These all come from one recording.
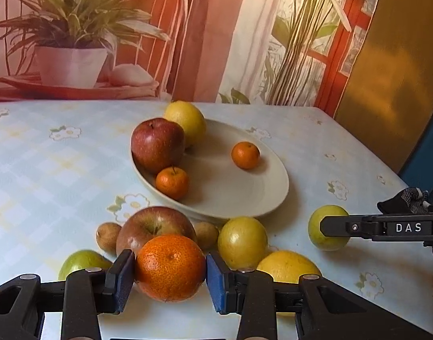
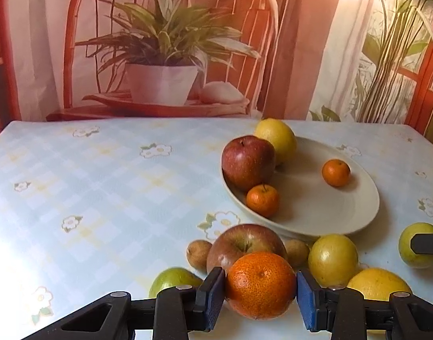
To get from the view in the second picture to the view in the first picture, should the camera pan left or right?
right
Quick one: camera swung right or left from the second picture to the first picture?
right
